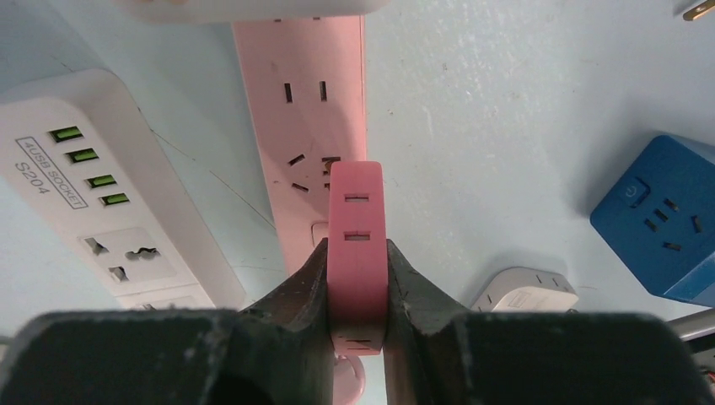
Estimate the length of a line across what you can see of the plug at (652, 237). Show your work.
Physical size ≈ 7.6 cm
Edge pixels: (652, 140), (652, 294)
Apparent size = 294 − 140 = 154 px
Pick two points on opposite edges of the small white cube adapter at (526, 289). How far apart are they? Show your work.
Physical size ≈ 5.6 cm
Edge pixels: (484, 289), (573, 289)
Apparent size = 573 − 484 = 89 px
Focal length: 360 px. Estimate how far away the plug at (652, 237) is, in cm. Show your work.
Distance = focal length × physical size / apparent size = 360 × 7.6 / 154 = 17.8 cm
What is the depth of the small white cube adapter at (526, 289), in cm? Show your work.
Distance = focal length × physical size / apparent size = 360 × 5.6 / 89 = 22.7 cm
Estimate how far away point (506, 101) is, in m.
0.167
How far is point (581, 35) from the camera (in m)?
0.151
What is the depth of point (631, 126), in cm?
17.8
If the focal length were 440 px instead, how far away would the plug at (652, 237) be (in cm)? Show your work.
Distance = focal length × physical size / apparent size = 440 × 7.6 / 154 = 21.7 cm
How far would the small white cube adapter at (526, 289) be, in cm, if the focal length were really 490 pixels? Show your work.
Distance = focal length × physical size / apparent size = 490 × 5.6 / 89 = 30.8 cm
